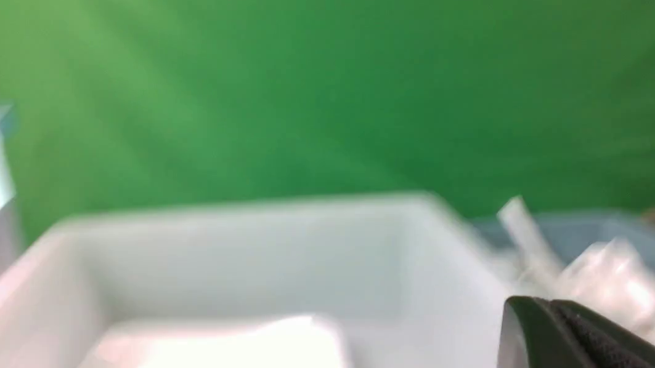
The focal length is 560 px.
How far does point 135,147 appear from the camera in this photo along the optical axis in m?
0.618

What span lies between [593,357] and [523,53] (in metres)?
0.611

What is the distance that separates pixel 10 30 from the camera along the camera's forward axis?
0.566 m

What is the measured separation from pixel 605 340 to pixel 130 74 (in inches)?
22.72

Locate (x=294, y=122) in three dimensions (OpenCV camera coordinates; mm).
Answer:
(-37, -69, 626)

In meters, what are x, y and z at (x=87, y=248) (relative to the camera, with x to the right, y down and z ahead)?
(-0.225, 0.060, 0.527)

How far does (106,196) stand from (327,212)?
0.278 m

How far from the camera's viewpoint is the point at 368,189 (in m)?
0.669

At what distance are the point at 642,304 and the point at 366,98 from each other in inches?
13.94

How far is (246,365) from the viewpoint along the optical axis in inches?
19.49

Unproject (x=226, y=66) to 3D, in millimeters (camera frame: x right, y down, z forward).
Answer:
(-108, -125, 598)

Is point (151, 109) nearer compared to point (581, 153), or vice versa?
point (151, 109)

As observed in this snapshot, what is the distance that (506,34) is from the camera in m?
0.633

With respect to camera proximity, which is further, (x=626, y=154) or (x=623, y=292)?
(x=626, y=154)

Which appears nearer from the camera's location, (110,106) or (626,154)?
(110,106)

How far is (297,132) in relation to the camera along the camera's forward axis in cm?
63.1

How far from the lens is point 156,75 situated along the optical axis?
1.949ft

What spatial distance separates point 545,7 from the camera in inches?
24.85

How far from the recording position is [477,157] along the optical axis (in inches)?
26.68

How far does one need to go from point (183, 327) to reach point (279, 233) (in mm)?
140
